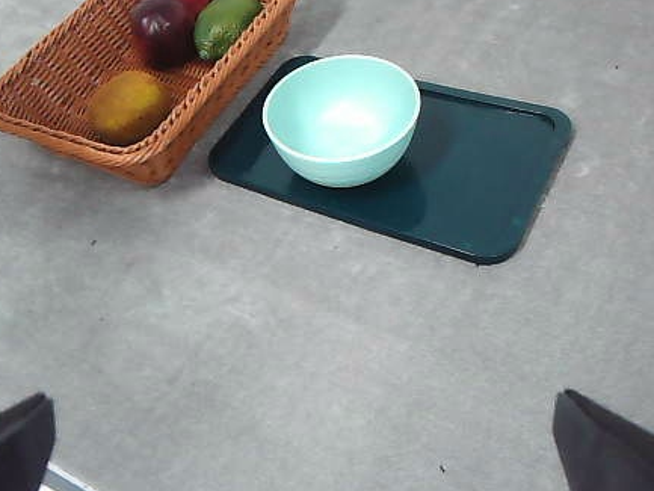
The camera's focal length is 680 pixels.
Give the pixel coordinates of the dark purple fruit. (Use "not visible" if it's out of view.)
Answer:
(159, 29)
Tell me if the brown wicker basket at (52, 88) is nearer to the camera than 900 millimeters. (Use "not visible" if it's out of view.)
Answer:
Yes
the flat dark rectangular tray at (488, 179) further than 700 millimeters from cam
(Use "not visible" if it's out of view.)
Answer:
No
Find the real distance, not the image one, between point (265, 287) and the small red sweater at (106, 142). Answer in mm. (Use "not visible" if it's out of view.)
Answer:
not visible
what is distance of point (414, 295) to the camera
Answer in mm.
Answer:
Close to 476 millimeters.
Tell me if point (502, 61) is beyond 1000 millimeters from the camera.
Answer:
No
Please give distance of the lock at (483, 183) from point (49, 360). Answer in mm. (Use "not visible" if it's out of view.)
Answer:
not visible
